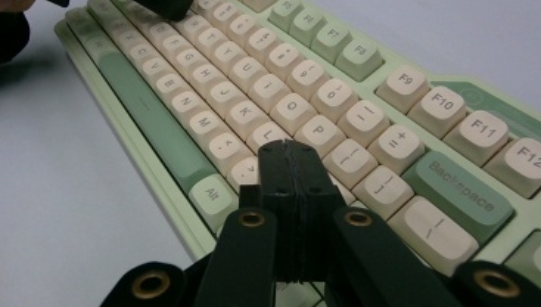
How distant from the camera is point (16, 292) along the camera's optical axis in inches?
5.97

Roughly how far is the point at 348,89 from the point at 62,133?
0.182 m

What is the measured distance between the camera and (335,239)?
0.067m

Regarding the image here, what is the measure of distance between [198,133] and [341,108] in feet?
0.229

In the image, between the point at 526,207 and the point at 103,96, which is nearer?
the point at 526,207

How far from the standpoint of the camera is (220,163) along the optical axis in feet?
0.483

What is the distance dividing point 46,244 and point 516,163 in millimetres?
220

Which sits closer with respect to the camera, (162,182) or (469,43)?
(162,182)

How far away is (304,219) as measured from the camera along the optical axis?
7.4 centimetres

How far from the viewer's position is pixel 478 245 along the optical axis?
4.64 inches

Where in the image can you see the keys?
(239, 95)

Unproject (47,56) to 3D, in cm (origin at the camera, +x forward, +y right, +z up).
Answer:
(25.0, -18.2, 7.9)

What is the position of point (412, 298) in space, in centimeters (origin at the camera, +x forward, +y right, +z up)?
(4.8, 2.1, -2.1)

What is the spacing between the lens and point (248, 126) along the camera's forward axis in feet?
0.512

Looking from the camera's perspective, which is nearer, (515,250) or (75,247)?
(515,250)

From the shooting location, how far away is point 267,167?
0.090 metres

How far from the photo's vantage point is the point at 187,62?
18.4 centimetres
